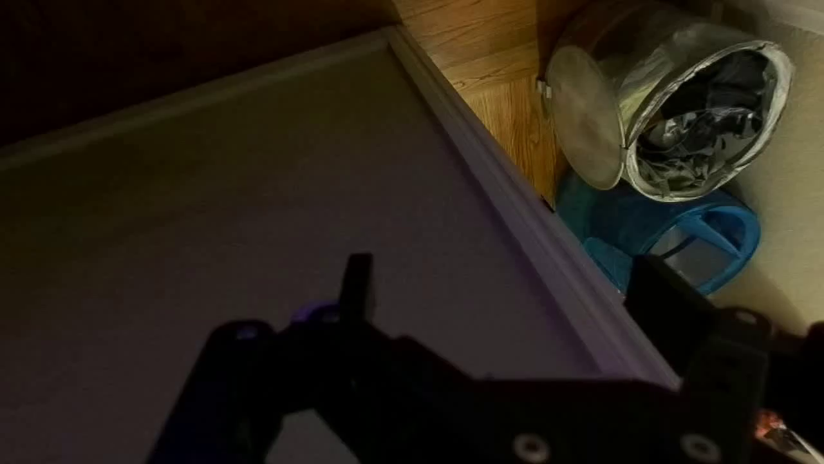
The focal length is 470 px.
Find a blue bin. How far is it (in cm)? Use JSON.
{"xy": [617, 215], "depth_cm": 167.8}
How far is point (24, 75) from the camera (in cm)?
123.5
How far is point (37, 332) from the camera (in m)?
0.666
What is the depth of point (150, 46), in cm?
126.5
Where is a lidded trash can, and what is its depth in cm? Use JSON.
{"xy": [670, 57], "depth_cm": 118.5}
